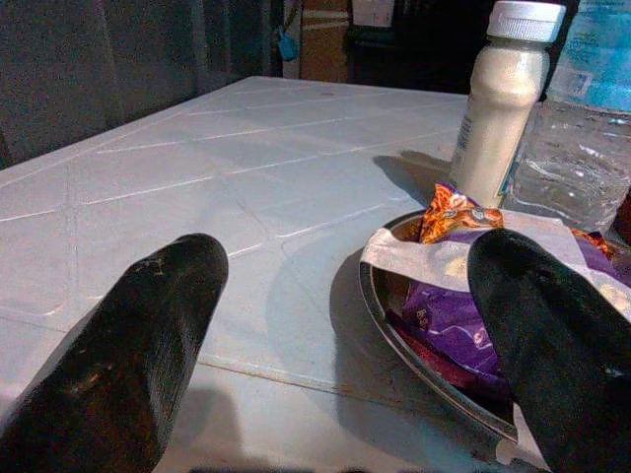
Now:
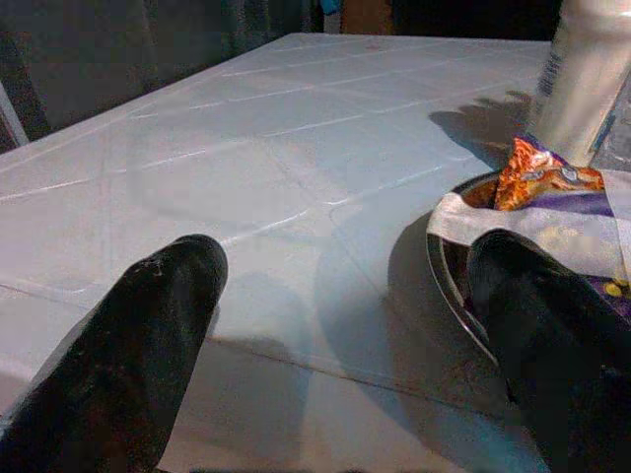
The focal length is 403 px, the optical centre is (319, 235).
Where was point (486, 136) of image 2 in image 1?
[421, 179]
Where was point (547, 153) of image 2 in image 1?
[463, 196]
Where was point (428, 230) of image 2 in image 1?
[361, 258]
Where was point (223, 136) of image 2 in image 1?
[184, 173]
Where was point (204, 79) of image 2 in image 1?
[166, 117]
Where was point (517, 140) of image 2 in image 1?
[437, 185]
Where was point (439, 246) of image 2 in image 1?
[369, 272]
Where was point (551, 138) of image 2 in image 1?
[467, 183]
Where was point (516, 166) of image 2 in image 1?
[436, 206]
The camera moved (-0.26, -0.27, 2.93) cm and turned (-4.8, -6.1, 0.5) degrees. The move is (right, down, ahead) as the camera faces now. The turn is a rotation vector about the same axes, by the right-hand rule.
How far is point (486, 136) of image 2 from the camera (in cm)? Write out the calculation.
Same point in image 1: (421, 179)
Lens distortion: small
Corrected for the turn = (421, 179) rotated by (4.8, 6.1, -0.5) degrees = (469, 140)
Parallax in x = 469 - 486 = -17 px
Pixels from centre = 469 - 319 = 150 px
Depth = (focal length * move right - pixels from centre * move ahead) / parallax = (403 * (-0.26) - 150 * 2.93) / (-17) = (-104.78 - 439.5) / (-17) = -544.28 / (-17) = 32.0 cm
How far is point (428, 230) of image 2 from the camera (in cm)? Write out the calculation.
Same point in image 1: (361, 258)
Lens distortion: small
Corrected for the turn = (361, 258) rotated by (4.8, 6.1, -0.5) degrees = (405, 224)
Parallax in x = 405 - 428 = -23 px
Pixels from centre = 405 - 319 = 86 px
Depth = (focal length * move right - pixels from centre * move ahead) / parallax = (403 * (-0.26) - 86 * 2.93) / (-23) = (-104.78 - 251.98) / (-23) = -356.76 / (-23) = 15.5 cm
